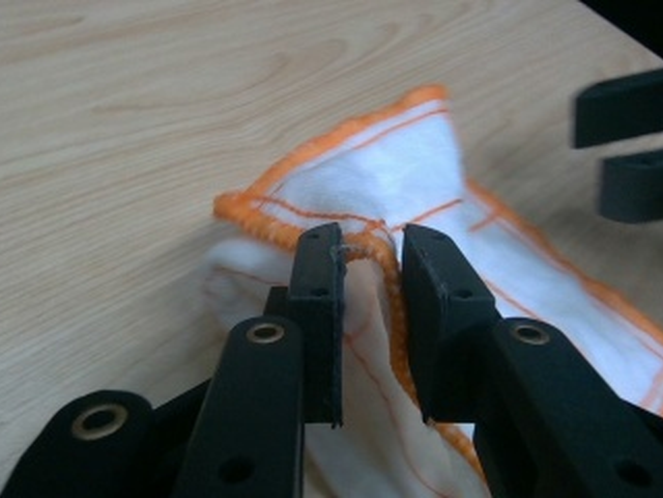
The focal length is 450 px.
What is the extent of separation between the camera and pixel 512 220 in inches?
7.94

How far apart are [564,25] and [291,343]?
392 millimetres

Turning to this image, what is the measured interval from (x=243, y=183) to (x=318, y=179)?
5.0 cm

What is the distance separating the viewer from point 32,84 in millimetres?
174

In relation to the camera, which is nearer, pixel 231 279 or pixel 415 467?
pixel 415 467

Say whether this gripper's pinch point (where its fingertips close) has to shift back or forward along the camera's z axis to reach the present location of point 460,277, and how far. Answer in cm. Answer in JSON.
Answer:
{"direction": "back", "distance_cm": 3.3}

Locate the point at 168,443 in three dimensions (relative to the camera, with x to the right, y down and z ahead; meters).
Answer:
(-0.023, 0.027, 0.063)

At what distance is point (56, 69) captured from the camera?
18.2 centimetres

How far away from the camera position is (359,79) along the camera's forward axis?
23.5 centimetres

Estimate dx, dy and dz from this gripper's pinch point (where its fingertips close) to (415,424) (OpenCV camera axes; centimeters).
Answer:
(1.2, 3.9, 0.3)

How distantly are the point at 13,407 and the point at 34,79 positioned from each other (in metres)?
0.130

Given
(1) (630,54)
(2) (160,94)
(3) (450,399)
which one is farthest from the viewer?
(1) (630,54)

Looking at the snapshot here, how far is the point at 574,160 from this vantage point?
0.249 meters

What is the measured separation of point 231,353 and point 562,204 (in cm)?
20.7

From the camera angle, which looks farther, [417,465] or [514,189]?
[514,189]

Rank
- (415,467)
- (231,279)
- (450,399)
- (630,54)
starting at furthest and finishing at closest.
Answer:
(630,54) → (231,279) → (415,467) → (450,399)

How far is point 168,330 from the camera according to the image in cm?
13.6

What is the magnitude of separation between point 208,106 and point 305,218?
0.314ft

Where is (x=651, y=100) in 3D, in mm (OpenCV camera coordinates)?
(115, -53, 160)

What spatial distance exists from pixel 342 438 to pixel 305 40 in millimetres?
206

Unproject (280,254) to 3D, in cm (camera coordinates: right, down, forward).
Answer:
(-1.4, 0.1, 12.6)

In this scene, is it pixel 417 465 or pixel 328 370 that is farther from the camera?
pixel 417 465

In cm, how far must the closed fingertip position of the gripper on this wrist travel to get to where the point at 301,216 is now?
2.9

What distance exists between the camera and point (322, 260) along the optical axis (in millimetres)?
88

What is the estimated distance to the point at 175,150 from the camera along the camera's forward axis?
6.89 inches

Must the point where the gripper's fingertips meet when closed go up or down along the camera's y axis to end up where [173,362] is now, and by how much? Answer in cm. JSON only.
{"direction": "down", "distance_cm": 2.7}

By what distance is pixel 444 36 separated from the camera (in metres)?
0.288
